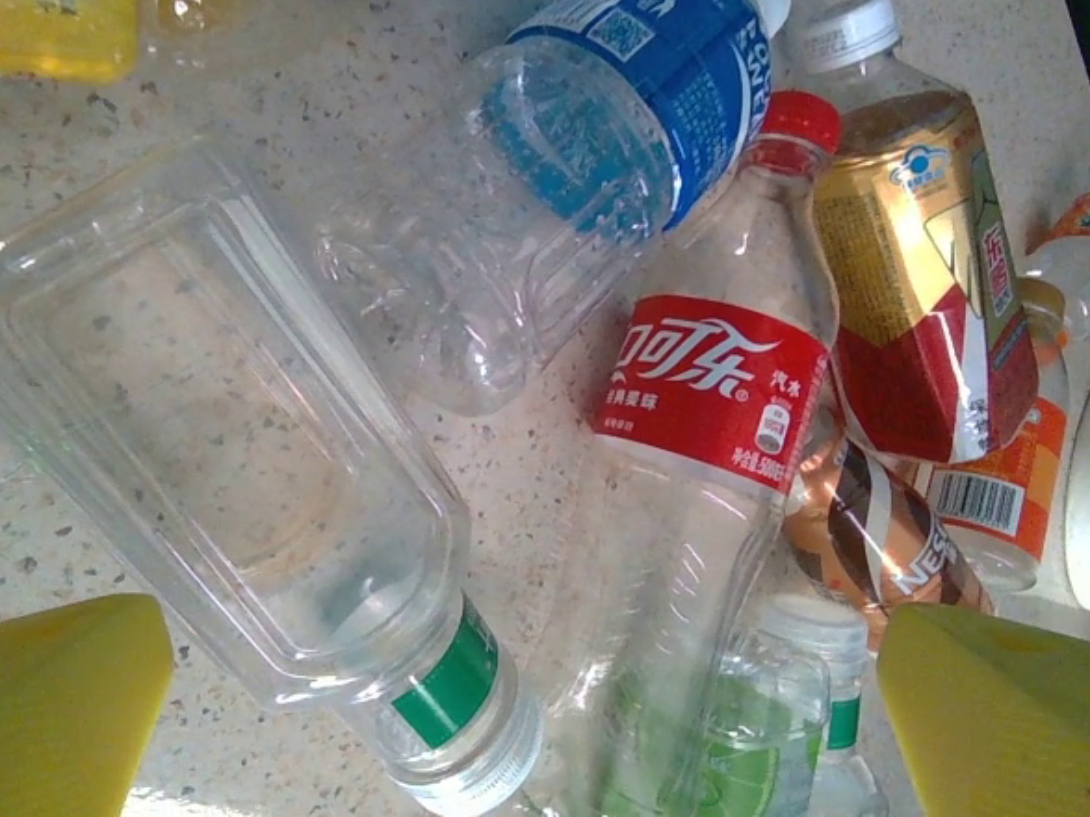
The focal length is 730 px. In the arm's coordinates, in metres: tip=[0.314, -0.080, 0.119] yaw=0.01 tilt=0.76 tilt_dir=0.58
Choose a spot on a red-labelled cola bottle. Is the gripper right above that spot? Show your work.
Red-labelled cola bottle: pixel (717, 392)
Going straight down, the gripper lands at: (348, 533)
Error right in the picture ≈ 0.110 m
Error up in the picture ≈ 0.019 m
Picture right, in the arm's axes = (cos(yaw), sin(yaw)) = (cos(0.01), sin(0.01)) = (1.000, 0.010)
Picture up, in the arm's axes = (-sin(yaw), cos(yaw)) = (-0.010, 1.000)
Move = error right × picture right + error up × picture up = 0.110 × (1.000, 0.010) + 0.019 × (-0.010, 1.000) = (0.110, 0.020) m
Target = tip + move = (0.314, -0.080) + (0.110, 0.020) = (0.424, -0.060) m
Length of the move = √(0.110² + 0.020²) = 0.112 m
Lined up (within 0.02 m)? 0.112 ≥ 0.02, so no
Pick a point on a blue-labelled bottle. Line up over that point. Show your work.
Blue-labelled bottle: pixel (634, 82)
Going straight down, the gripper lands at: (348, 533)
Error right in the picture ≈ 0.067 m
Error up in the picture ≈ 0.092 m
Picture right, in the arm's axes = (cos(yaw), sin(yaw)) = (cos(0.01), sin(0.01)) = (1.000, 0.010)
Picture up, in the arm's axes = (-sin(yaw), cos(yaw)) = (-0.010, 1.000)
Move = error right × picture right + error up × picture up = 0.067 × (1.000, 0.010) + 0.092 × (-0.010, 1.000) = (0.066, 0.093) m
Target = tip + move = (0.314, -0.080) + (0.066, 0.093) = (0.380, 0.013) m
Length of the move = √(0.066² + 0.093²) = 0.114 m
Lined up to begin with (within 0.02 m)? 0.114 ≥ 0.02, so no
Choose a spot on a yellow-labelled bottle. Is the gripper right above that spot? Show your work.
Yellow-labelled bottle: pixel (30, 2)
Going straight down, the gripper lands at: (348, 533)
Error right in the picture ≈ -0.045 m
Error up in the picture ≈ 0.086 m
Picture right, in the arm's axes = (cos(yaw), sin(yaw)) = (cos(0.01), sin(0.01)) = (1.000, 0.010)
Picture up, in the arm's axes = (-sin(yaw), cos(yaw)) = (-0.010, 1.000)
Move = error right × picture right + error up × picture up = -0.045 × (1.000, 0.010) + 0.086 × (-0.010, 1.000) = (-0.046, 0.086) m
Target = tip + move = (0.314, -0.080) + (-0.046, 0.086) = (0.268, 0.006) m
Length of the move = √((-0.046)² + 0.086²) = 0.098 m
Lined up (within 0.02 m)? 0.098 ≥ 0.02, so no
